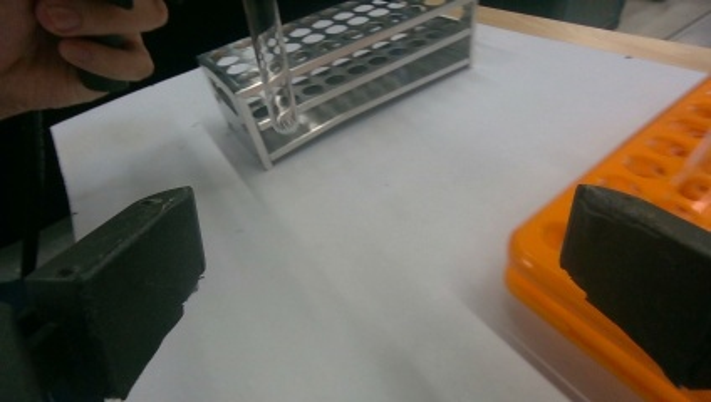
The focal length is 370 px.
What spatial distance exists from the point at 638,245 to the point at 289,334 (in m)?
0.172

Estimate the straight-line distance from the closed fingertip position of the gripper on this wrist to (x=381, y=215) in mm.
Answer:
141

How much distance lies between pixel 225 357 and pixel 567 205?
0.627ft

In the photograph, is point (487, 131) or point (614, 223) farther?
point (487, 131)

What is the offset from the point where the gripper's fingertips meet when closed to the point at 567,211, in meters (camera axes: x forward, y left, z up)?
(0.058, -0.091, 0.001)

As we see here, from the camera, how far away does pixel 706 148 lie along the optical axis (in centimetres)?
18.4

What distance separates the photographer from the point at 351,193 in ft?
0.897

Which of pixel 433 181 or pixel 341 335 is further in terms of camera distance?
pixel 433 181

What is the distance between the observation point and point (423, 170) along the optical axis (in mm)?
281

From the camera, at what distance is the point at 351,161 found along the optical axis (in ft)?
0.987

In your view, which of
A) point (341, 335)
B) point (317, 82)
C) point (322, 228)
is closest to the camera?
point (341, 335)

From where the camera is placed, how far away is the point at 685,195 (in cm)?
16.8

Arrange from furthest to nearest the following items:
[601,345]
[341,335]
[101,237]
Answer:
[341,335]
[601,345]
[101,237]

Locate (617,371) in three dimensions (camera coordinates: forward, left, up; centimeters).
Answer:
(14.8, -10.8, -7.0)

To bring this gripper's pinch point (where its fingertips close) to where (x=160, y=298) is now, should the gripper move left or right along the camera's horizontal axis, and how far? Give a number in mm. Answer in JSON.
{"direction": "left", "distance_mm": 47}

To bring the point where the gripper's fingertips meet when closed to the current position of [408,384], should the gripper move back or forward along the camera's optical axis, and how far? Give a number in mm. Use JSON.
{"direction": "forward", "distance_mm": 60}

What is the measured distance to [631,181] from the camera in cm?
17.7

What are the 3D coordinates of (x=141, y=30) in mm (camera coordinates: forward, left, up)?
(207, 122, 97)

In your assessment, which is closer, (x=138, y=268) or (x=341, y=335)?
(x=138, y=268)

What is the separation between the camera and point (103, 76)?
207mm

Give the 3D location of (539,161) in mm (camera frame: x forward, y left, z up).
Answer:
(267, -136, 29)

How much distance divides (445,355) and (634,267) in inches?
5.03

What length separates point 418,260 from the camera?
222 mm

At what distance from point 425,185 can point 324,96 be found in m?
0.113

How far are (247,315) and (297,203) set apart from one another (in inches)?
3.63

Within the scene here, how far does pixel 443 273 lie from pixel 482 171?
9.5 centimetres

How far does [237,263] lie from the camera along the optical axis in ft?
0.792
